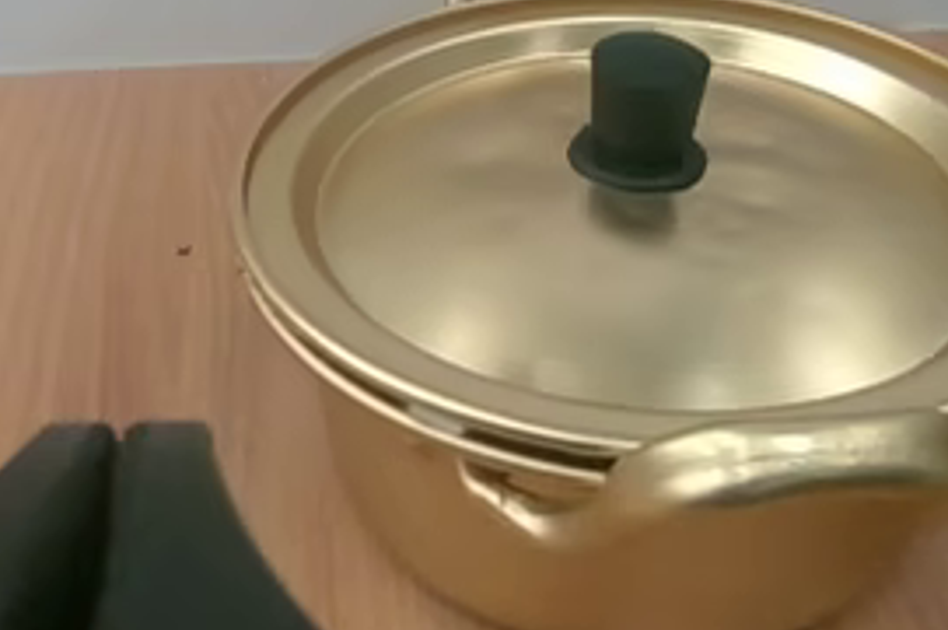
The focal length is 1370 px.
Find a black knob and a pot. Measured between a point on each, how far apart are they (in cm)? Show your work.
Black knob: pixel (638, 145), depth ≈ 27.0 cm
Pot: pixel (662, 285), depth ≈ 25.0 cm
Gap in the image plane ≈ 2.6 cm
Depth gap = 27.0 − 25.0 = 2.0 cm
Distance = √(gap in the image plane² + depth gap²) = √(2.6² + 2.0²) = 3.3 cm
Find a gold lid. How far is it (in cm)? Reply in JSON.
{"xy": [879, 243], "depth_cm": 25.9}
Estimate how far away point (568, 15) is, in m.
0.345
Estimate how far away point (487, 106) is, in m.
0.314
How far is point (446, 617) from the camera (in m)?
0.281
